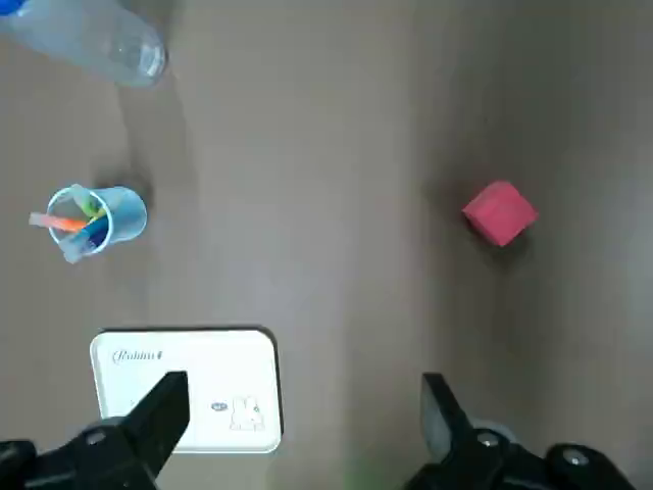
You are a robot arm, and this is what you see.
The scene depth at the red foam block at (499, 212) is 0.52 meters.
The distance from the camera to the surface at (66, 103) is 0.59 meters.
From where the picture was taken, the surface at (330, 464) is about 0.67 meters away.
The z-distance from the camera to the surface at (505, 285) is 0.60 meters.
From the lens, the surface at (299, 15) is about 0.55 meters away.
By my estimate, the surface at (397, 142) is 0.57 meters from the camera.
distance from the red foam block at (499, 212) to the surface at (66, 103) is roughly 0.64 meters
